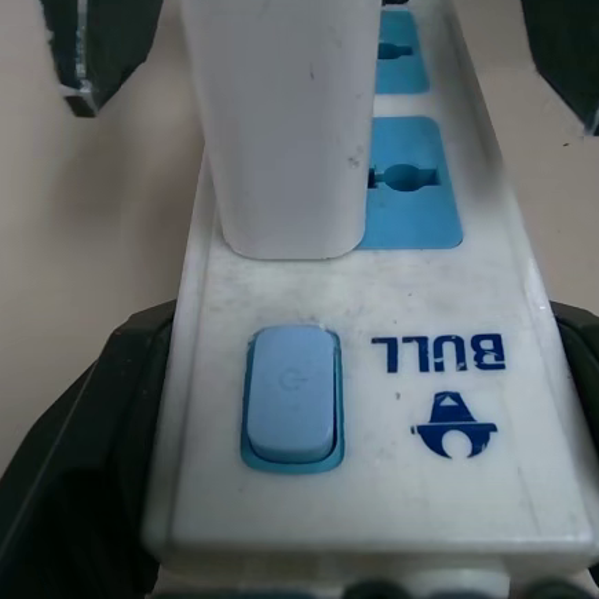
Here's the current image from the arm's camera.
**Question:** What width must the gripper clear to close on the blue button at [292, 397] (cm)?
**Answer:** 1.1

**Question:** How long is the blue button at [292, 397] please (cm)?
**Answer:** 1.8

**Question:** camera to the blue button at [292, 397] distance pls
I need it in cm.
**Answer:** 6.9

